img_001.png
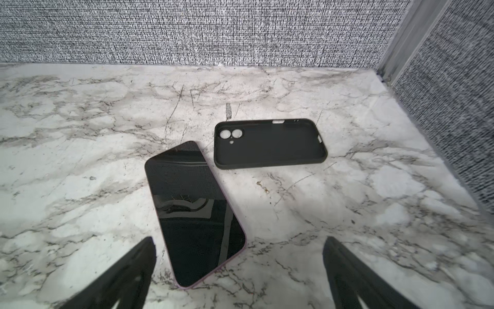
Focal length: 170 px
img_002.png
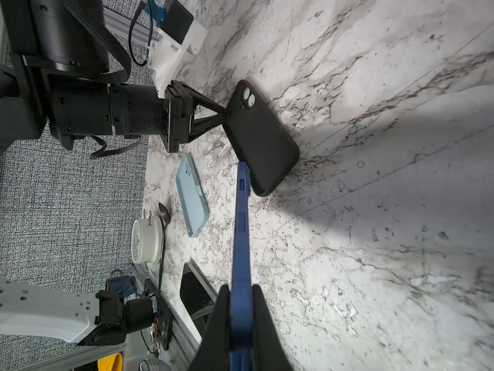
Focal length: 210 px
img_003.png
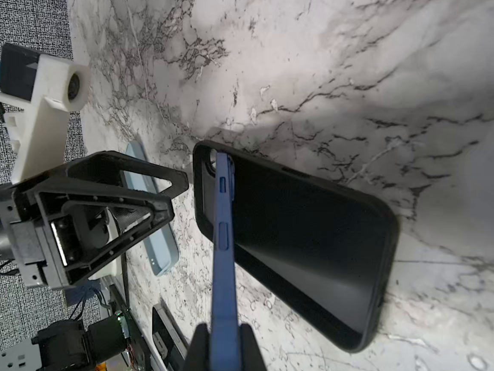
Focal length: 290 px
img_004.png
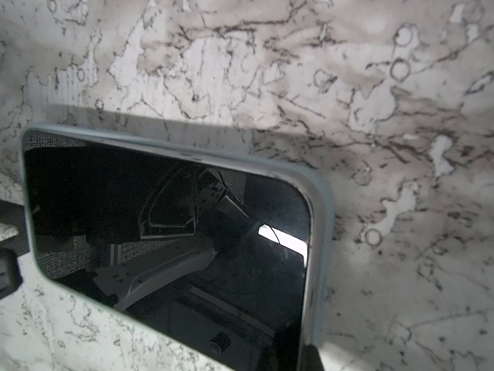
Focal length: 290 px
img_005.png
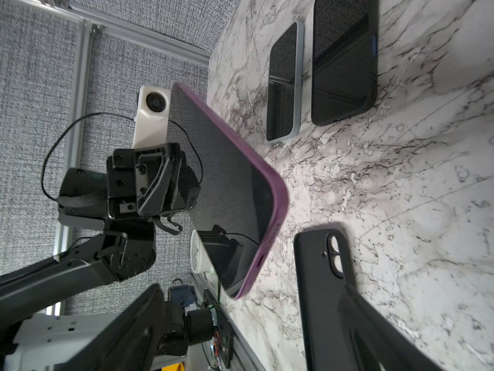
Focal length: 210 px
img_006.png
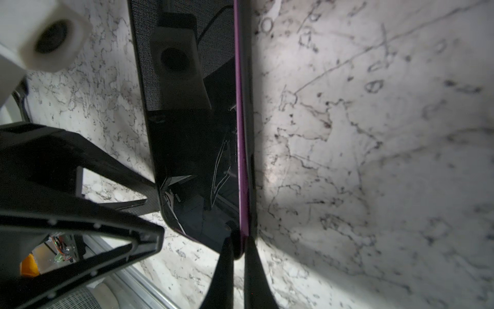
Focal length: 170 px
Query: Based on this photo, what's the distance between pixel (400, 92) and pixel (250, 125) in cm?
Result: 6 cm
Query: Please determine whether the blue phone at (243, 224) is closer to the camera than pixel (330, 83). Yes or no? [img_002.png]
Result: yes
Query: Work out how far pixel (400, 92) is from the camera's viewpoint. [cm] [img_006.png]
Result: 6 cm
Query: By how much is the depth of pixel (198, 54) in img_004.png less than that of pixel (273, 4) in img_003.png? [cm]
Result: 4 cm
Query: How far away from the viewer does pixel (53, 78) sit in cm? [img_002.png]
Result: 20 cm
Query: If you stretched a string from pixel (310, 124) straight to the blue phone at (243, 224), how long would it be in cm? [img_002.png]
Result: 14 cm
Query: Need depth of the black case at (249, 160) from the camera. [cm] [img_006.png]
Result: 9 cm
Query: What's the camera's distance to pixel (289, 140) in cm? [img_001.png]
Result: 24 cm
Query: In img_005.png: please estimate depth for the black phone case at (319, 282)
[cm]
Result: 23 cm
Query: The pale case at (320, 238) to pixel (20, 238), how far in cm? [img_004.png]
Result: 16 cm
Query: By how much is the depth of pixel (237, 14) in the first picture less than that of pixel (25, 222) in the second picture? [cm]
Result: 23 cm
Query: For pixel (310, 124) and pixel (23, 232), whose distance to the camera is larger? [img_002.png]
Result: pixel (23, 232)
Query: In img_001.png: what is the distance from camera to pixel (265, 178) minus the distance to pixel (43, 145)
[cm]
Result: -4 cm
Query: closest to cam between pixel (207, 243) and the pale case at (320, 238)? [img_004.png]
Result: the pale case at (320, 238)
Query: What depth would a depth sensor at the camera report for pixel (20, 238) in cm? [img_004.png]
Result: 17 cm
